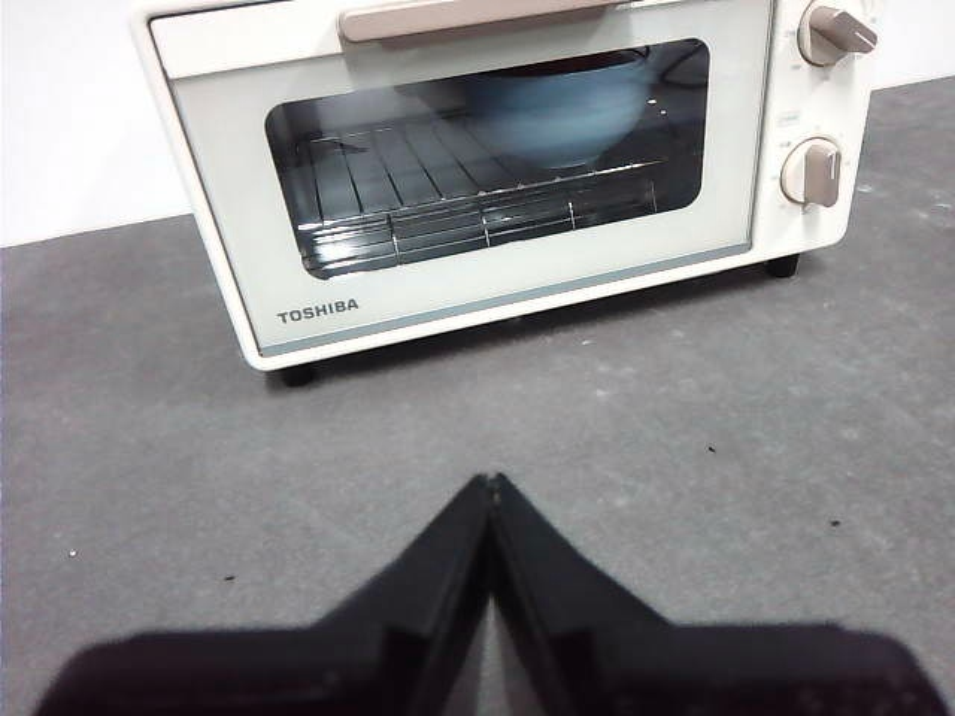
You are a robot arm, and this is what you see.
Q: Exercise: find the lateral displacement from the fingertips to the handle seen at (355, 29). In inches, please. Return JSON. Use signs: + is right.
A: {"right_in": -2.3}
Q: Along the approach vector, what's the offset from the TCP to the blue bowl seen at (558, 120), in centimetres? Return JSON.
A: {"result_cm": 26.1}
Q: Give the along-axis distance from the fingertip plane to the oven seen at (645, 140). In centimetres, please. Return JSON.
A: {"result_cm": 27.5}
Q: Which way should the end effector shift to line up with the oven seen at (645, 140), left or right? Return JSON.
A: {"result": "right"}
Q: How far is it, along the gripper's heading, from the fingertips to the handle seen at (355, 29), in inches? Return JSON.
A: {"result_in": 8.5}
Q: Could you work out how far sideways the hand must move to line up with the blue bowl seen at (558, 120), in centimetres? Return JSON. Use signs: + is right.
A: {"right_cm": 3.5}
